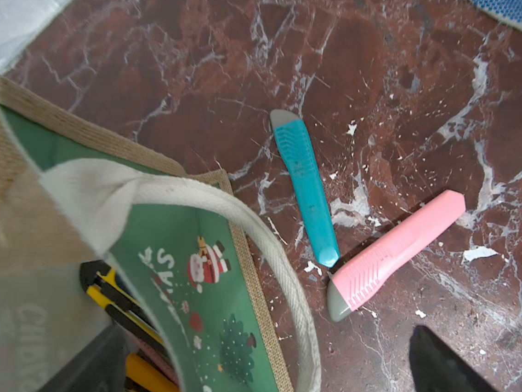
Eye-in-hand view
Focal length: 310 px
Q: So how far away from us is the teal knife at (289,129) in this picture?
A: 32.2 cm.
Q: The pink art knife at (365,272) length?
A: 15.5 cm.
Q: Can you see whether the pink art knife at (365,272) or the marble at (264,2) is farther from the camera?
A: The marble.
